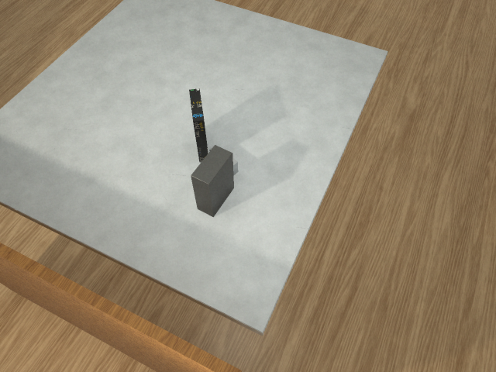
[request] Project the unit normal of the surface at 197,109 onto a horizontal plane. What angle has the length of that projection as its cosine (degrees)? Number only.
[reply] 90
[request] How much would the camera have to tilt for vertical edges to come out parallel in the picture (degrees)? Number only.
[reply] 57
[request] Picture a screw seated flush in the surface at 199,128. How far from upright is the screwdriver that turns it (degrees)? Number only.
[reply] 90
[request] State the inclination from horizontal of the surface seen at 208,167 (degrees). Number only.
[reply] 0
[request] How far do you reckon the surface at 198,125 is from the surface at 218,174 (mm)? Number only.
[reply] 163
